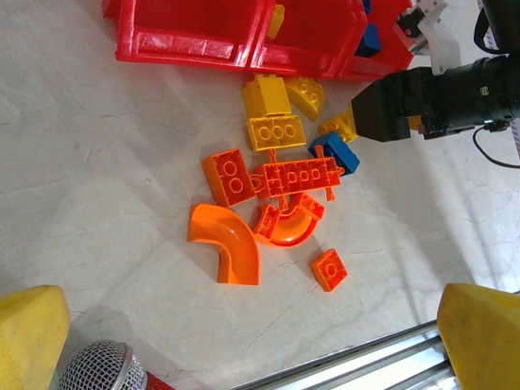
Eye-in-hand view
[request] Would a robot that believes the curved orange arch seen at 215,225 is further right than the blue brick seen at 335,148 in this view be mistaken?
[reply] Yes.
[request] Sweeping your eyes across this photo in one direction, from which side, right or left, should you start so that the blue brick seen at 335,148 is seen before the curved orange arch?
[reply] Right.
